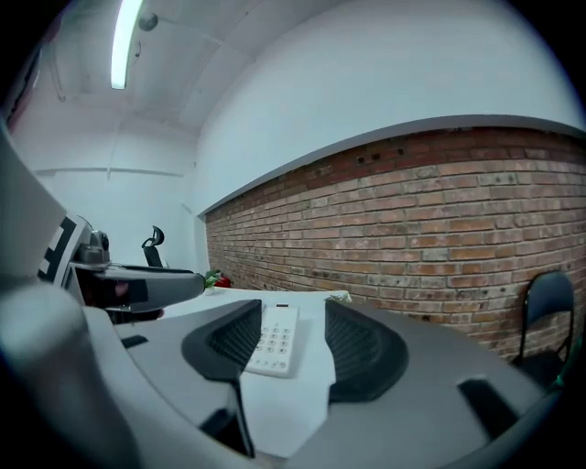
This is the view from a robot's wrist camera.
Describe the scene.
A gripper with two black, ridged fingers is positioned around a white object with a keypad on a pale surface. Behind it is a wall with exposed brick below and smooth white above. A dark chair stands on the right, and a long light is on the ceiling.
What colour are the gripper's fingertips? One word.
Black
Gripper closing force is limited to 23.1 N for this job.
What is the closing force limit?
23.1 N
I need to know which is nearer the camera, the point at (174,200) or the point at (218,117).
The point at (218,117).
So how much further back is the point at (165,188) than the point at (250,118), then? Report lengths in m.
0.75 meters.
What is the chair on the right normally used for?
It is used for sitting on.
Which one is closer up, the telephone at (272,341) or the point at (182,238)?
The telephone at (272,341).
